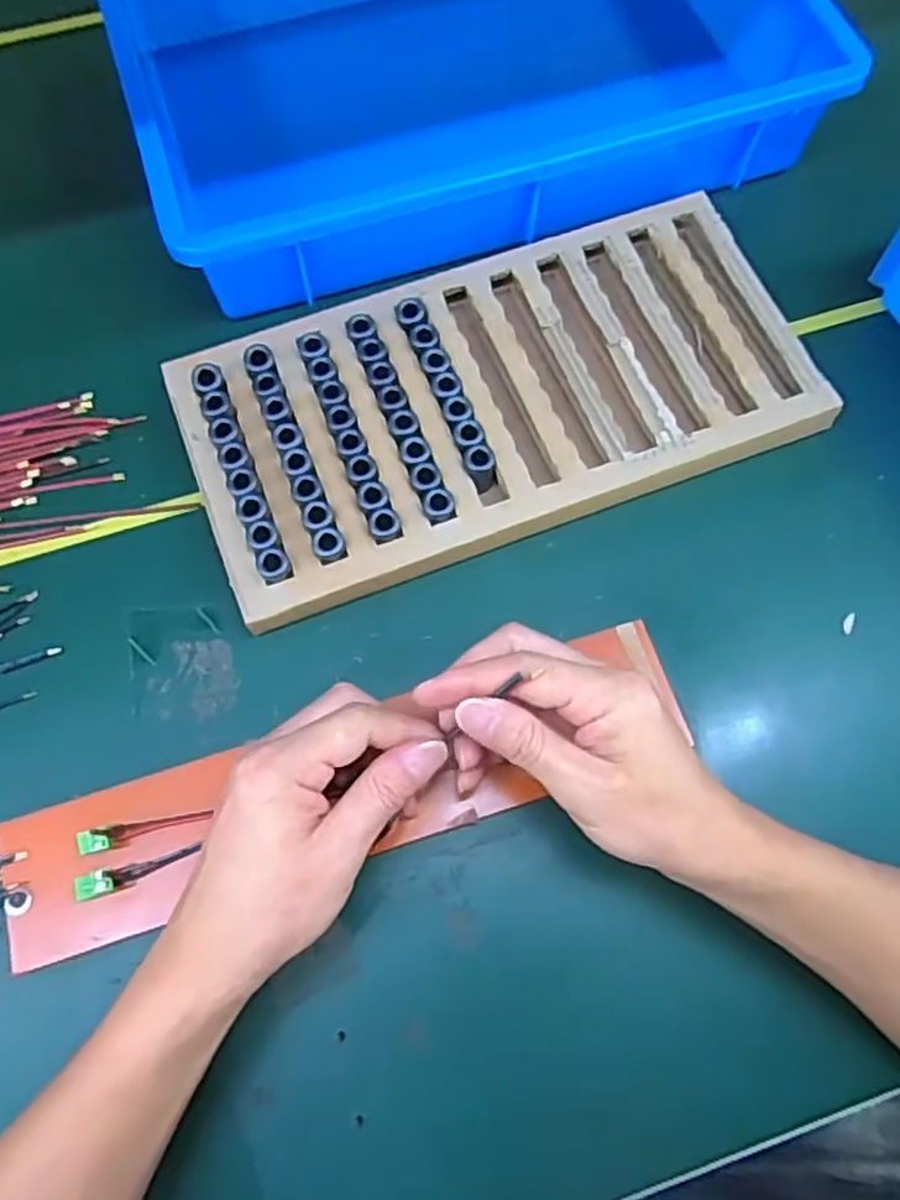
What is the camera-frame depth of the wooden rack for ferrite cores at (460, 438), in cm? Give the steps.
Edge pixels: (203, 506), (782, 313)
Physical size across the line of sight ≈ 35.8 cm
Size in the image = √((782 - 203)² + (506 - 313)²) = 610 px
Focal length ≈ 770 px
Distance = focal length · physical size / size in the image = 770 · 35.8 / 610 = 45.2 cm
